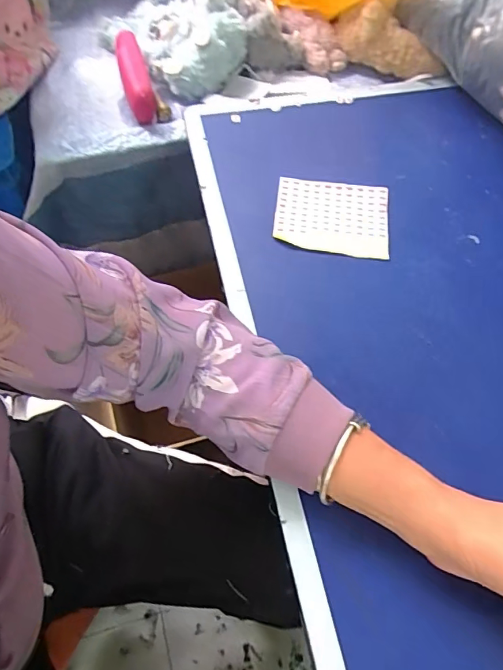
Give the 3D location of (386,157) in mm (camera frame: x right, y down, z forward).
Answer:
(160, -211, 546)

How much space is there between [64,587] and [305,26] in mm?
747

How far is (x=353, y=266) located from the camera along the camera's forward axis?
473mm

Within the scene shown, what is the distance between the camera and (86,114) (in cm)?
59.2

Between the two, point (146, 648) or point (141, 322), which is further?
point (146, 648)

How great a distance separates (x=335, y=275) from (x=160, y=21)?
1.404ft

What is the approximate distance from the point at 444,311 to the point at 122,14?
620 mm

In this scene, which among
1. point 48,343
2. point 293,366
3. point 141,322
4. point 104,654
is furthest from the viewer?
point 104,654

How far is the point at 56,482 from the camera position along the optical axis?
17.60 inches

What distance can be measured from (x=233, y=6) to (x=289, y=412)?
0.559 metres

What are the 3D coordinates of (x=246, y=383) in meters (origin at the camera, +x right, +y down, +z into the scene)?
(-0.004, 0.036, 0.338)

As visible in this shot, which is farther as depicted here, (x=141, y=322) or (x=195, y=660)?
(x=195, y=660)

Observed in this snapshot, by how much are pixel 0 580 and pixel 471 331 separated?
460mm

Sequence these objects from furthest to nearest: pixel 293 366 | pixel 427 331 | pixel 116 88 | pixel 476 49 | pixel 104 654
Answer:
pixel 104 654 → pixel 116 88 → pixel 476 49 → pixel 427 331 → pixel 293 366

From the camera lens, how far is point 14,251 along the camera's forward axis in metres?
0.260

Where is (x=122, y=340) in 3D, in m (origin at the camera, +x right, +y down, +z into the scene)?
(-0.088, 0.004, 0.314)

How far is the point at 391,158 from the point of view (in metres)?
0.546

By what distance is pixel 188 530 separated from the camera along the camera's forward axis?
16.38 inches

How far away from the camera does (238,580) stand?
0.399 m

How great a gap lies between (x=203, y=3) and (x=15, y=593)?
675 millimetres

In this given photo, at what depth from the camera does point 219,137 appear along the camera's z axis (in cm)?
55.2

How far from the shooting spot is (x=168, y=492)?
43.9 centimetres

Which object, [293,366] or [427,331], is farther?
[427,331]
